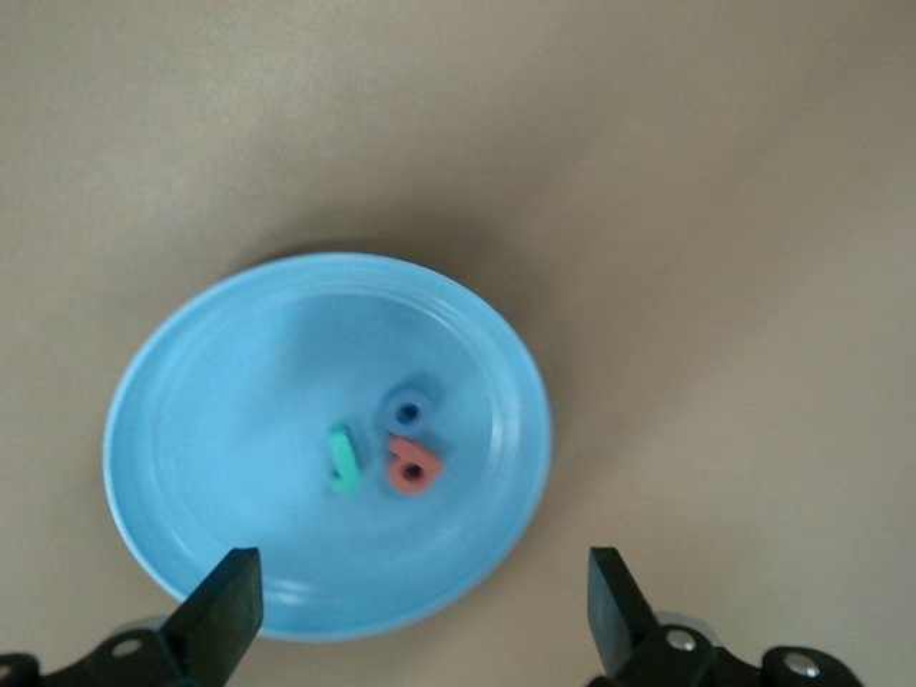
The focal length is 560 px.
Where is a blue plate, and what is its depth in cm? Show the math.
Location: (296, 349)
Edge pixels: (105, 446), (548, 446)
Size in the image = 548 - 105 = 443 px
Real size ≈ 19.7 cm
Distance = focal length * real size / size in the image = 560 * 19.7 / 443 = 24.9 cm
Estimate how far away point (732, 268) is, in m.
0.30
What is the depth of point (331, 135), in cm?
23.3
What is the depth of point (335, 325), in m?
0.25
